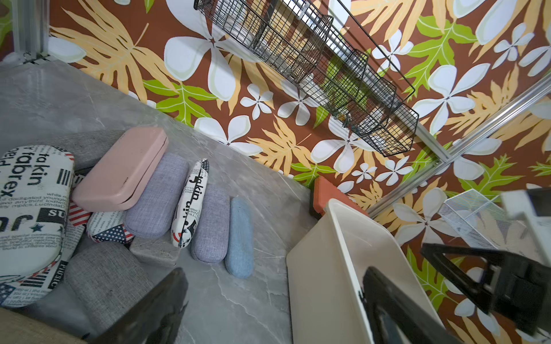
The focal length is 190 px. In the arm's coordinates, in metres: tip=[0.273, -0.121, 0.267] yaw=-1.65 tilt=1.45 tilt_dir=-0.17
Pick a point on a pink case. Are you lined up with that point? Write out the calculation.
Pink case: pixel (110, 190)
Going straight down, the gripper lands: below the picture
Error right in the picture: about -0.134 m
Error up in the picture: about 0.142 m
Picture right, in the arm's axes = (cos(yaw), sin(yaw)) = (cos(-1.65), sin(-1.65)) = (-0.079, -0.997)
Picture up, in the arm's axes = (-sin(yaw), cos(yaw)) = (0.997, -0.079)
Move = error right * picture right + error up * picture up = -0.134 * (-0.079, -0.997) + 0.142 * (0.997, -0.079) = (0.152, 0.122) m
New position = tip + move = (0.273, -0.121) + (0.152, 0.122) = (0.425, 0.001) m
Distance to move = sqrt(0.152^2 + 0.122^2) = 0.195 m
Lined up (within 0.02 m)? 0.195 >= 0.02, so no
